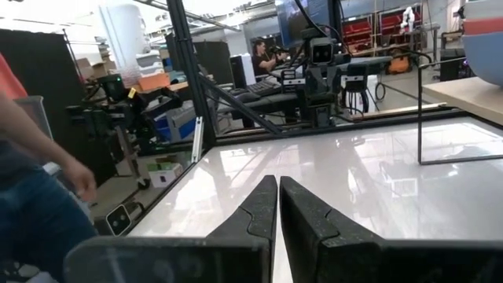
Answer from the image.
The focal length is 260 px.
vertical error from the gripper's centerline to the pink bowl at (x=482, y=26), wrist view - 8.0 cm up
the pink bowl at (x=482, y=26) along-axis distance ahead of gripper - 22.6 cm
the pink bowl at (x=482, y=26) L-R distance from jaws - 25.0 cm right
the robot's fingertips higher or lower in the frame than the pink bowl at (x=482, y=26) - lower
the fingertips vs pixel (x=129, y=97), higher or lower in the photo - lower
